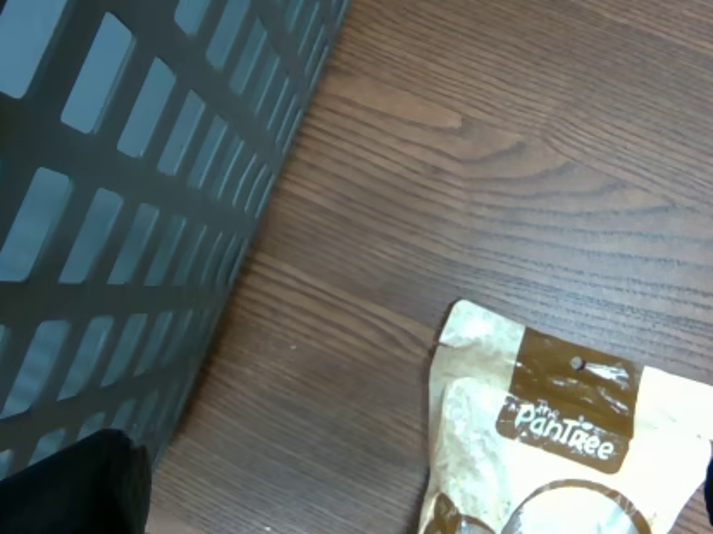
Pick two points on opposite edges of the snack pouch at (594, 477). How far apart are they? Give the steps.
Actual size ≈ 14.5 cm
Edge pixels: (429, 436), (687, 500)
Apparent size = √((687 − 429)² + (500 − 436)²) = 266 px
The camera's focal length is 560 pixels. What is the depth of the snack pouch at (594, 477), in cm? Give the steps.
Distance from the camera = focal length × actual size / apparent size = 560 × 14.5 / 266 = 30.5 cm
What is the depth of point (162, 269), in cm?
20.0
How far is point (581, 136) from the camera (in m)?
0.332
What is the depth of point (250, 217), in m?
0.284
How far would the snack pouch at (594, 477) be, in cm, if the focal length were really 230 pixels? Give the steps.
Distance from the camera = focal length × actual size / apparent size = 230 × 14.5 / 266 = 12.5 cm
